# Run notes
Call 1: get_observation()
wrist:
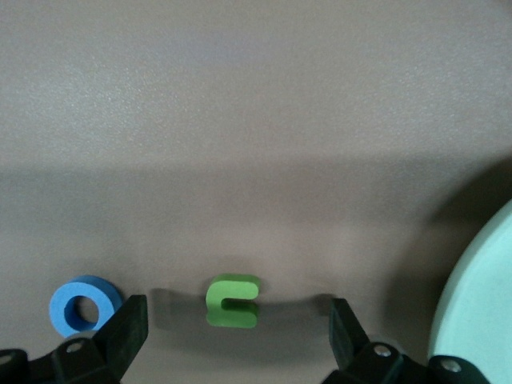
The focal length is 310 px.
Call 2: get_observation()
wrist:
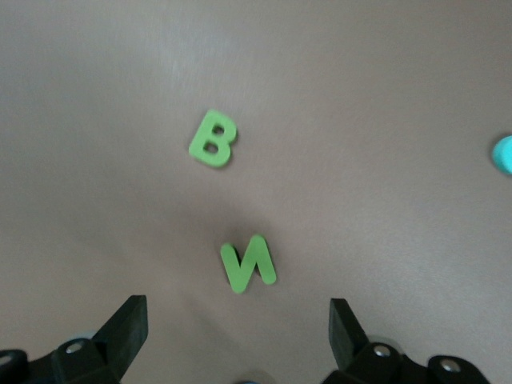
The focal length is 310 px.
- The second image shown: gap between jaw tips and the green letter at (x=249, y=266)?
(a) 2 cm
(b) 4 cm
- b
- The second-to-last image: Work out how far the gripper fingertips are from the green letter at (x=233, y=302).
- 2 cm.
